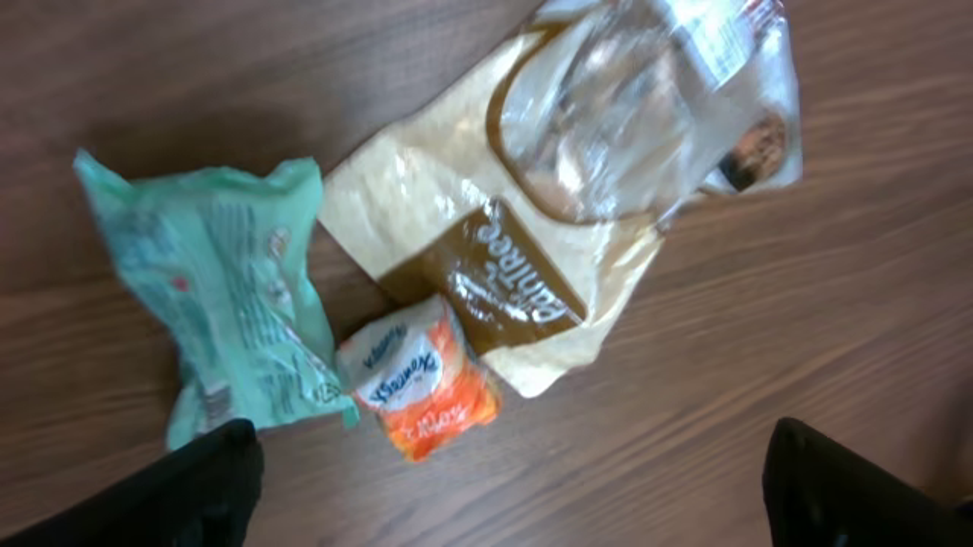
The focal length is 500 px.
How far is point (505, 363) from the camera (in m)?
0.25
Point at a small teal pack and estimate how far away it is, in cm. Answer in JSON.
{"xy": [204, 228], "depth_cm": 16.9}
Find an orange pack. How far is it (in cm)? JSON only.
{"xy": [417, 380], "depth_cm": 20.1}
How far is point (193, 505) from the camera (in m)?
0.08
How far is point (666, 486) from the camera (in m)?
0.32
